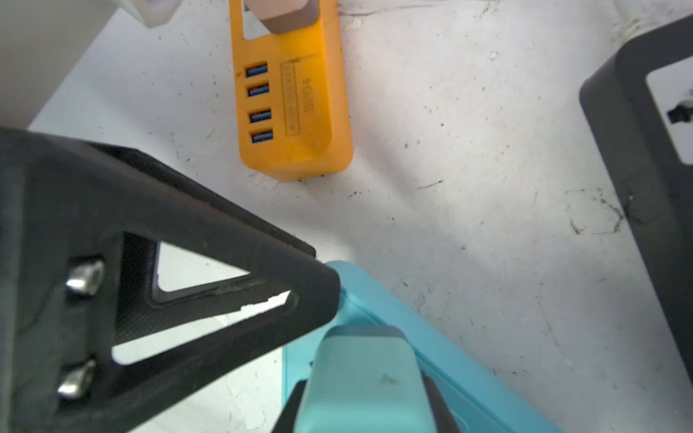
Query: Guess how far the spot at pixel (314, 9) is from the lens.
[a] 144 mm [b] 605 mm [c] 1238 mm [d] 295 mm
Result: [a]
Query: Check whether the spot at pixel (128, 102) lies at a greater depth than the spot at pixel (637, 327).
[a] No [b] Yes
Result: [b]
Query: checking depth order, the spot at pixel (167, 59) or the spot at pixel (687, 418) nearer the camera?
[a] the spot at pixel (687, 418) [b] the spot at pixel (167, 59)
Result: [a]
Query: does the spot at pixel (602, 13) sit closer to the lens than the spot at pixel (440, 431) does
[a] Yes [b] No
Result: [b]
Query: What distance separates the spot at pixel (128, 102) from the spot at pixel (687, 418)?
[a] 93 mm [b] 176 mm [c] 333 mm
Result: [c]
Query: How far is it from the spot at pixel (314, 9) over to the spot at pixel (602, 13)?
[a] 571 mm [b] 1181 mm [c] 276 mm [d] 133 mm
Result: [d]
